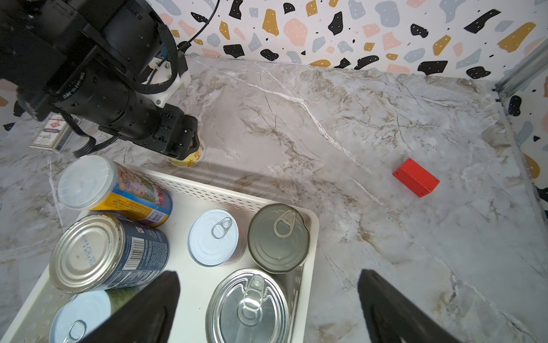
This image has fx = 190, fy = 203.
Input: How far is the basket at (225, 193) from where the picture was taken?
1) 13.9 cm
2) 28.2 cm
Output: 2)
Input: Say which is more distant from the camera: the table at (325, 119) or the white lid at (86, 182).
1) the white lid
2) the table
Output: 2)
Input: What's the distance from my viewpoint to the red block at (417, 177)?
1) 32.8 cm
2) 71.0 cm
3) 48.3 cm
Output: 1)
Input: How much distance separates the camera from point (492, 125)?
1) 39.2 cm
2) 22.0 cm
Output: 1)
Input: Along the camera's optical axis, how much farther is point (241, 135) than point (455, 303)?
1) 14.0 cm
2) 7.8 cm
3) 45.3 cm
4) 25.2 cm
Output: 1)
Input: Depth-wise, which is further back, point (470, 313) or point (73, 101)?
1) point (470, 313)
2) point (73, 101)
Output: 1)
